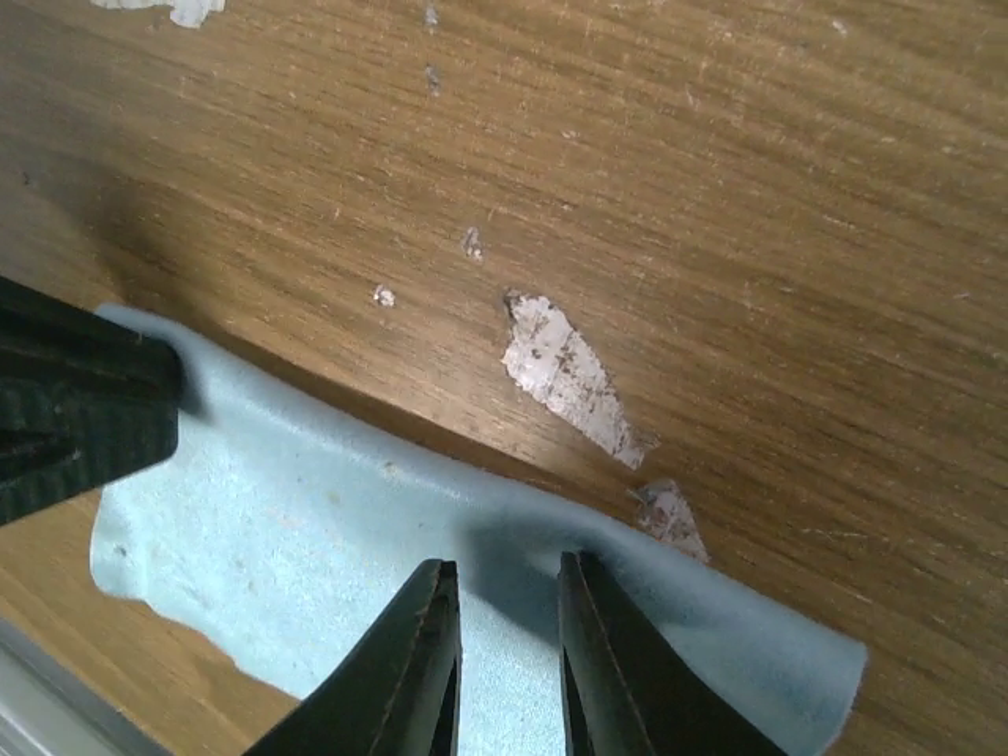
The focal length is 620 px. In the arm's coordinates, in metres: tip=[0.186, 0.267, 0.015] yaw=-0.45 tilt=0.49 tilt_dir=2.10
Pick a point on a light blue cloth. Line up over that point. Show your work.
Light blue cloth: pixel (289, 518)
Going straight down, the gripper lands at: (516, 584)
Error right in the image ≈ -0.046 m
Error up in the image ≈ 0.003 m
Image right, in the arm's axes = (cos(yaw), sin(yaw)) = (cos(-0.45), sin(-0.45)) = (0.900, -0.435)
Image up, in the arm's axes = (-sin(yaw), cos(yaw)) = (0.435, 0.900)
Move = error right · image right + error up · image up = -0.046 · (0.900, -0.435) + 0.003 · (0.435, 0.900) = (-0.040, 0.023) m
Target = tip + move = (0.186, 0.267) + (-0.040, 0.023) = (0.146, 0.290) m
Distance to move = √((-0.040)² + 0.023²) = 0.046 m
Lined up to begin with (within 0.02 m)? 0.046 ≥ 0.02, so no
